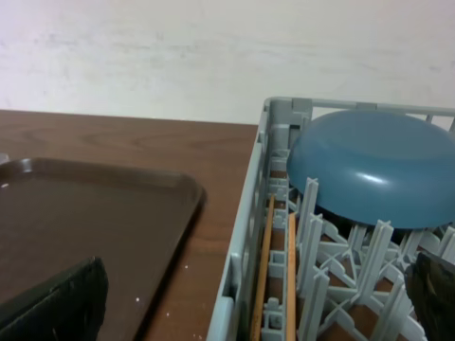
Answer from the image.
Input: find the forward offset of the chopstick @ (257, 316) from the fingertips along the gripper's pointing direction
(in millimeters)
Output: 98 millimeters
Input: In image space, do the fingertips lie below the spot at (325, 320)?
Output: no
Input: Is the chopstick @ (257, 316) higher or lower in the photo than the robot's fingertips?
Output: lower
